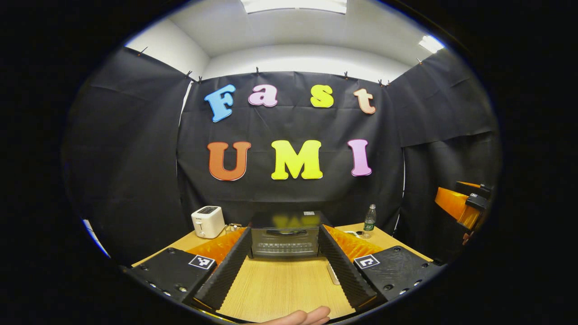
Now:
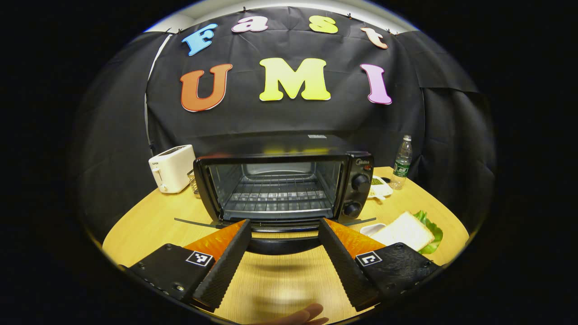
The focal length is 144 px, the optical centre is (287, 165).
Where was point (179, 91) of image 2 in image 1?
[207, 158]
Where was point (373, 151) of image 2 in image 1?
[354, 214]
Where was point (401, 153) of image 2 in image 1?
[368, 216]
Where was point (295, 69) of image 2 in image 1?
[297, 152]
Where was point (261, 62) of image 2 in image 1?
[272, 144]
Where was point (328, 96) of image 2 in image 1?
[320, 175]
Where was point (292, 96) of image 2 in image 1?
[295, 176]
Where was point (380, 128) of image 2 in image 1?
[361, 194]
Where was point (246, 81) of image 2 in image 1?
[261, 160]
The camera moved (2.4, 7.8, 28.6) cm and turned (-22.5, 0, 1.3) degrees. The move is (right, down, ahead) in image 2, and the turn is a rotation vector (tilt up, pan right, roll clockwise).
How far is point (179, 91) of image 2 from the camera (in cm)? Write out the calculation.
Same point in image 1: (207, 158)
Lens distortion: too large to triangulate
Depth by eye ~ 50.8 cm
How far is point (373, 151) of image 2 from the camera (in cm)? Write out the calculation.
Same point in image 1: (354, 214)
Lens distortion: too large to triangulate
Depth by eye ~ 68.4 cm
